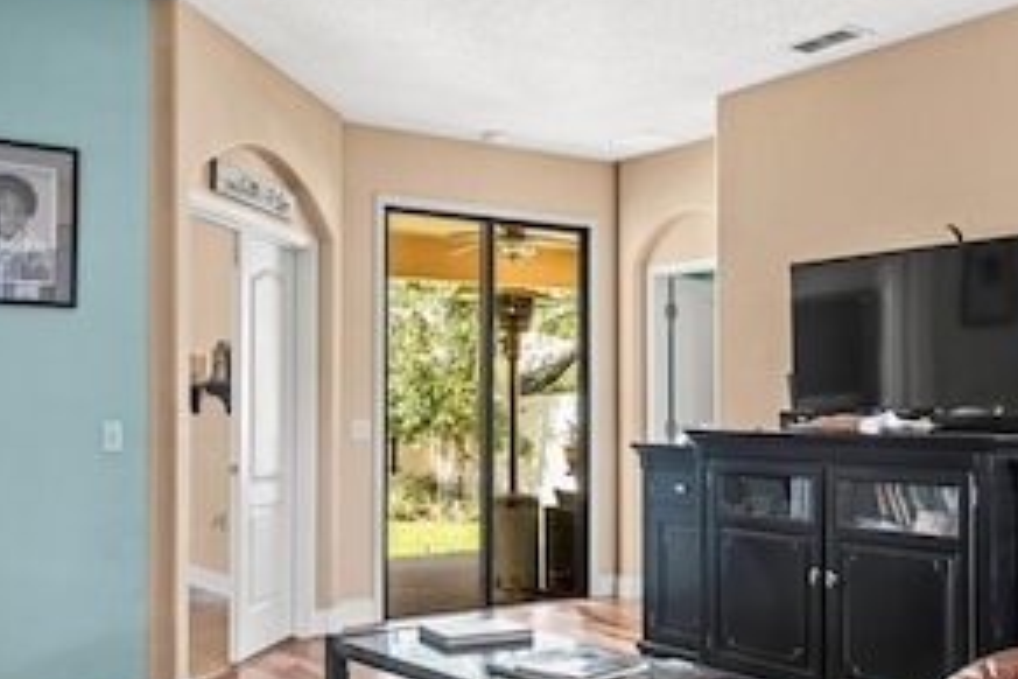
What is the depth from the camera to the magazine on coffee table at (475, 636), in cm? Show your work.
Edges: (418, 636), (533, 632)
True span across the view ~ 36.0 cm
Span in pixels = sqrt((533 - 418)**2 + (636 - 632)**2) = 115 px
Focal length ~ 1200 px
Distance from the camera = focal length * true span / span in pixels = 1200 * 36.0 / 115 = 375.7 cm
